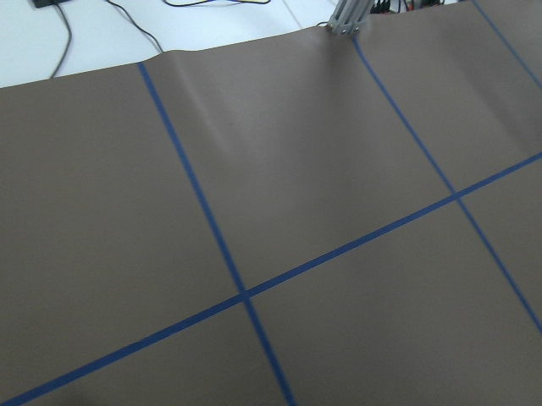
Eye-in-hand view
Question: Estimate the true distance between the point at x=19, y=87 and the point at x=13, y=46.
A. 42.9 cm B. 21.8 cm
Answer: B. 21.8 cm

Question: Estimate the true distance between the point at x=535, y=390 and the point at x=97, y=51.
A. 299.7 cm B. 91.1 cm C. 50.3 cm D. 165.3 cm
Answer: B. 91.1 cm

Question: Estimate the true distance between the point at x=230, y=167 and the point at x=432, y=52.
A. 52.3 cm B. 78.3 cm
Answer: A. 52.3 cm

